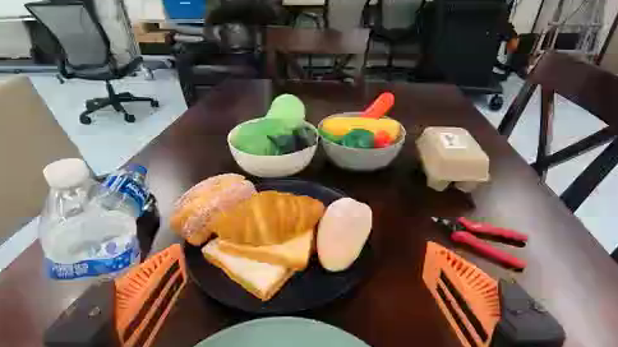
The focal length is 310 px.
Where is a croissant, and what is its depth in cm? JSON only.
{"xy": [272, 214], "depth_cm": 35.4}
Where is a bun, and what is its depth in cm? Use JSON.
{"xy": [342, 235], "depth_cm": 36.8}
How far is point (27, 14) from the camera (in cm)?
327.3
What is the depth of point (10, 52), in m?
3.74
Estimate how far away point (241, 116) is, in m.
0.78
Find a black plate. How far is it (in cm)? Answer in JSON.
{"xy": [324, 288], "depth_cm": 35.5}
